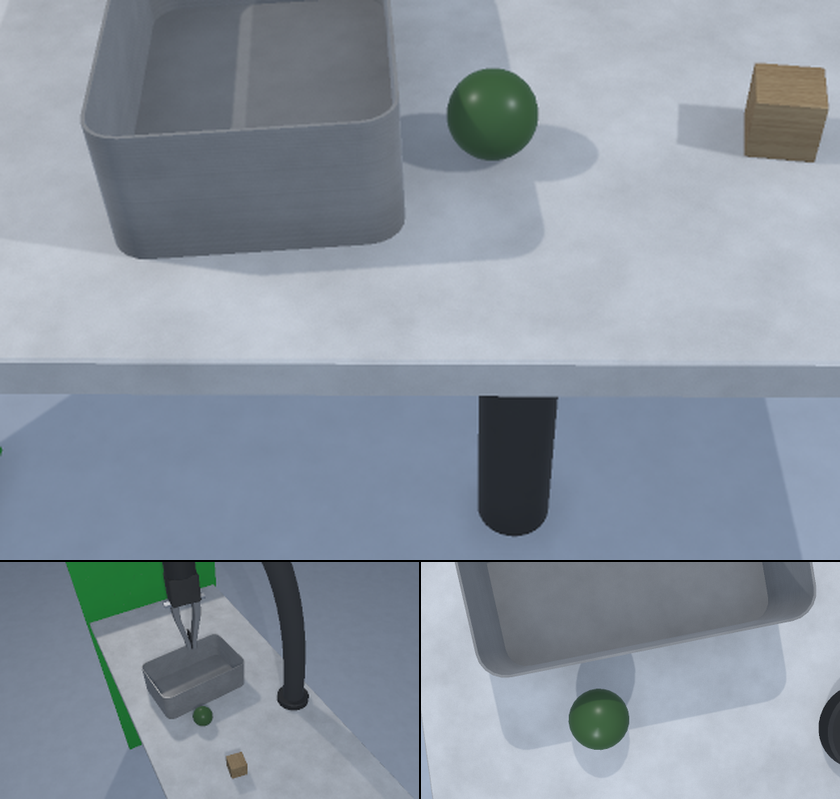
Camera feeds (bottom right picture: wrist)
Depth of the ball at x=598, y=719 from the viewer (millimetres)?
=> 343
What's the as-the-crow-flies distance from the ball at x=598, y=719 to pixel x=644, y=686 (millimetres)?
=> 75
checking depth order, pixel x=483, y=597 or pixel x=739, y=648 nearer the camera?
=> pixel x=483, y=597
How far back from the lens is pixel x=719, y=647 (millimetres)?
=> 400
Range to pixel x=765, y=584 (millimetres)?
=> 393
is pixel x=644, y=686 closer than 830 mm to the camera
(yes/no)
=> Yes
Tell me the distance from the camera to pixel x=687, y=685. (Unit: millimetres)
=> 403
